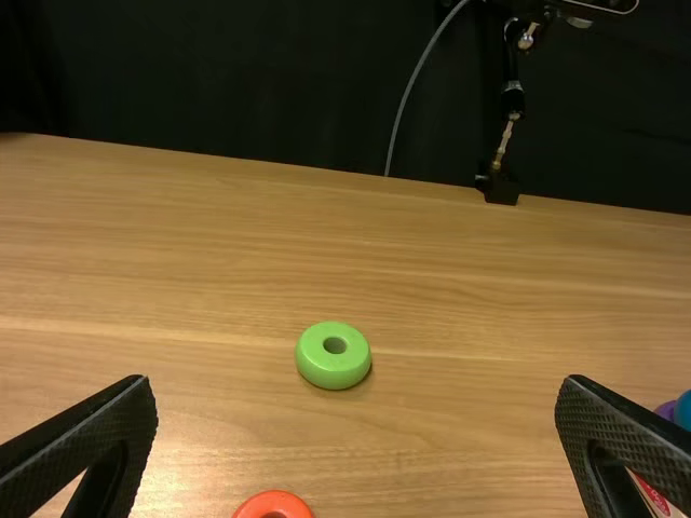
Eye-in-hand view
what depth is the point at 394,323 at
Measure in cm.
About 34.9 centimetres from the camera.

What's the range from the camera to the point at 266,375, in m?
Around 0.285 metres.

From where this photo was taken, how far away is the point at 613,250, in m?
The depth is 0.525 metres.

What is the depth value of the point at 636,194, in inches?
Close to 29.4 inches.

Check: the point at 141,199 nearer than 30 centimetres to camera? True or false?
False

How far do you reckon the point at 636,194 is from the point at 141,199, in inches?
Just about 31.3 inches.

